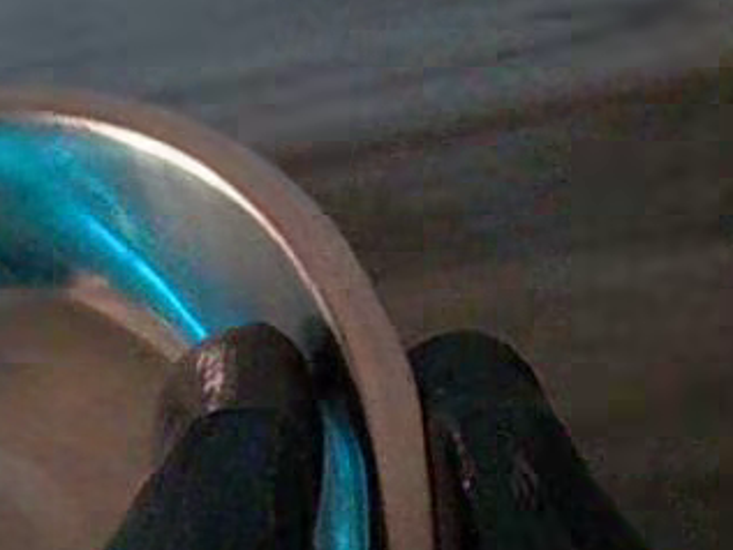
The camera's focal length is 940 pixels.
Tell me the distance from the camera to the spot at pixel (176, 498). Maybe 0.068 meters.
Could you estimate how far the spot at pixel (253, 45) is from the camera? Close to 0.180 meters.
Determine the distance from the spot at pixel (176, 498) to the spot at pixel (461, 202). Around 0.078 meters, point to point.
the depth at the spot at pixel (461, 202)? 0.136 meters from the camera.
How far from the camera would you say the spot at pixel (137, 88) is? I'd estimate 0.172 meters.
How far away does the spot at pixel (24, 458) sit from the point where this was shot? I'd estimate 0.136 meters.
